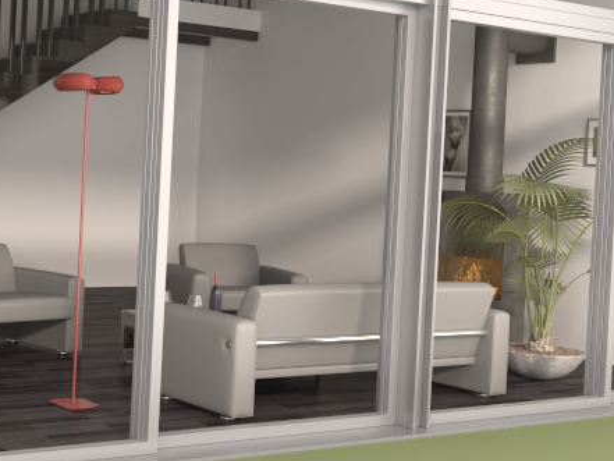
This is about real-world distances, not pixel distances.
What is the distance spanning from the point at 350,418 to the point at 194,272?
10.2ft

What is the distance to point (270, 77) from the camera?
41.9 ft

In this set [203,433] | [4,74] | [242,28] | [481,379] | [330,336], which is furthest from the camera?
[242,28]

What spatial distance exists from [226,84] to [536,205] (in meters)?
5.74

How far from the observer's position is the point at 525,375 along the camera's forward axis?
865cm

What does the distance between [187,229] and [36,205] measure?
1.90m

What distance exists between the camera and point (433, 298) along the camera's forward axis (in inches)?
258

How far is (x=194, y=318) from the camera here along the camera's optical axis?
669cm

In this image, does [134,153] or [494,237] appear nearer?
[494,237]

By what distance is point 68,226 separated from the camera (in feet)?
41.9

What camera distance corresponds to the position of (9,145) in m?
12.3

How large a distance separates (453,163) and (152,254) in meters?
5.65

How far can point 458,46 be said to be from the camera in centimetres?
1078

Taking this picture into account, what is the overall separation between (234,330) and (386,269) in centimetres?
87

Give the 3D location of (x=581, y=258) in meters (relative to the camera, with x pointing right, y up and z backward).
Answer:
(2.09, -0.21, -9.80)

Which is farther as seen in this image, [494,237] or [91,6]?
[91,6]

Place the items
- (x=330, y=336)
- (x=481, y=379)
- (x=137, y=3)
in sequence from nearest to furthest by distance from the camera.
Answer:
1. (x=330, y=336)
2. (x=481, y=379)
3. (x=137, y=3)

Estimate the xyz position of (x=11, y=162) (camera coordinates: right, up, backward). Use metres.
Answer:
(-2.99, 0.69, -12.29)

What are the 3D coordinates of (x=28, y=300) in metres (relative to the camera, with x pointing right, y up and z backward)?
(-1.81, -0.46, -7.92)

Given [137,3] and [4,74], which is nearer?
[4,74]

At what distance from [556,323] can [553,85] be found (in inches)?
73.8

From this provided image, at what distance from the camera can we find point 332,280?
1202 cm

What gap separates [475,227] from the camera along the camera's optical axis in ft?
30.4
